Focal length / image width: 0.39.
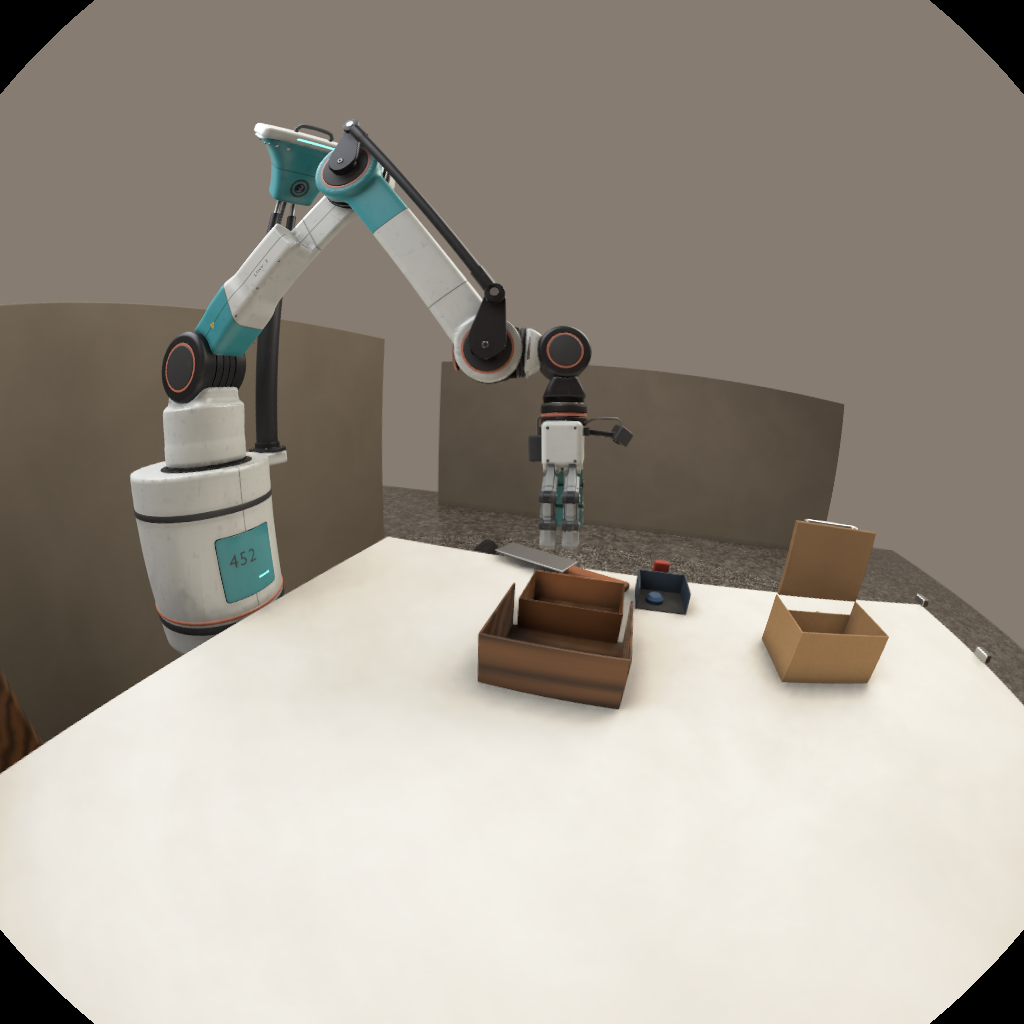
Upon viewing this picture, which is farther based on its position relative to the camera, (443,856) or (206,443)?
(206,443)

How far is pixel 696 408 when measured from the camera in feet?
10.250

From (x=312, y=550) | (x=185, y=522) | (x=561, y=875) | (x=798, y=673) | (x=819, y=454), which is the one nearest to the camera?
(x=561, y=875)

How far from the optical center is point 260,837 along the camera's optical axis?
8.67 inches

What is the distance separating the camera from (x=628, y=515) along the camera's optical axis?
353.2 cm

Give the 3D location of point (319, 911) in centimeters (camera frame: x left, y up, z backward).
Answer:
(15.0, -31.0, -17.0)

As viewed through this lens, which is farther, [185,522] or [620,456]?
[620,456]

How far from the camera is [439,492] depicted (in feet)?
13.169

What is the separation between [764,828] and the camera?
0.246 m

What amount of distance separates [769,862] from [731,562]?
9.956 feet

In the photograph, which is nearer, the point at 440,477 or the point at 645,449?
the point at 645,449

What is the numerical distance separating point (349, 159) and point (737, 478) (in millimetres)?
3580

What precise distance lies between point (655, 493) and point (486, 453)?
1.619m

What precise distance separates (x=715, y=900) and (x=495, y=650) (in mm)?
375

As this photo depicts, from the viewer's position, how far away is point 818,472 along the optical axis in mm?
2898

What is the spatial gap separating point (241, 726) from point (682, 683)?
0.577m

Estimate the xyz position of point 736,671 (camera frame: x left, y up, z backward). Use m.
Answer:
(-0.341, -0.242, -0.506)

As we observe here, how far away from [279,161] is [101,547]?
121.9cm

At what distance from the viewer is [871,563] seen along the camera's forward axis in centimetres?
279.5

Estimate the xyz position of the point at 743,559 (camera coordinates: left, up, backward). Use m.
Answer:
(-1.916, -0.393, -2.901)

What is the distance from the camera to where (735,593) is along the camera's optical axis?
0.763 metres

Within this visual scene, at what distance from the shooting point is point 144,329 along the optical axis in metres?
0.815

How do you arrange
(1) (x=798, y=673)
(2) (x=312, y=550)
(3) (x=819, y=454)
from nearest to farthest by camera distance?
(1) (x=798, y=673)
(2) (x=312, y=550)
(3) (x=819, y=454)
